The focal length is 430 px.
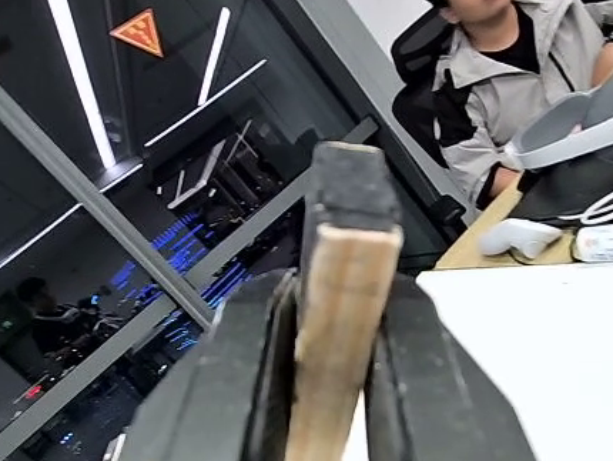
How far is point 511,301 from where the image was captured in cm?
50.2

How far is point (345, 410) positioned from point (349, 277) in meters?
0.03

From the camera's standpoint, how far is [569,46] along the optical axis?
96.5 centimetres

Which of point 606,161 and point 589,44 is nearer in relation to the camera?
point 606,161

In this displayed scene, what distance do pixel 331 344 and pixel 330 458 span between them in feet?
0.10

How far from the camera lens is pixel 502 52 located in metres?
1.01

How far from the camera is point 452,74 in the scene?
3.452 feet

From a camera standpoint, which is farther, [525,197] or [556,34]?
[556,34]

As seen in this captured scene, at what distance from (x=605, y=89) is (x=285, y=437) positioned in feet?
1.89

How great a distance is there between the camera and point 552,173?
0.67 metres

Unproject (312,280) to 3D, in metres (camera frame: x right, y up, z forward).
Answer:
(0.001, -0.008, 0.067)

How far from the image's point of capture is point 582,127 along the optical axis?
1.686ft

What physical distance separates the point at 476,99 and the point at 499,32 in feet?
0.52

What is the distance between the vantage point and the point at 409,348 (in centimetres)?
6.6

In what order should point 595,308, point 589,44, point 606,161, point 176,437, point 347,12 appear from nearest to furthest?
point 176,437, point 595,308, point 606,161, point 589,44, point 347,12

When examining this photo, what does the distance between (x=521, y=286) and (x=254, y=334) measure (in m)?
0.52

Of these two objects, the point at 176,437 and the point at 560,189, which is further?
the point at 560,189

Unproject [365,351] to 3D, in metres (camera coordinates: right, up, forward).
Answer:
(0.010, -0.021, 0.072)

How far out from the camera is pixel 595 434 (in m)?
0.30

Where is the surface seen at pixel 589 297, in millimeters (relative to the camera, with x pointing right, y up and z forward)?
(283, -67, 417)

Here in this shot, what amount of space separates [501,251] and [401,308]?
59.3 centimetres

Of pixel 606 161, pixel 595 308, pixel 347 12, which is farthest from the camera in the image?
pixel 347 12

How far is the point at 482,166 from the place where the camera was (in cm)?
101.8
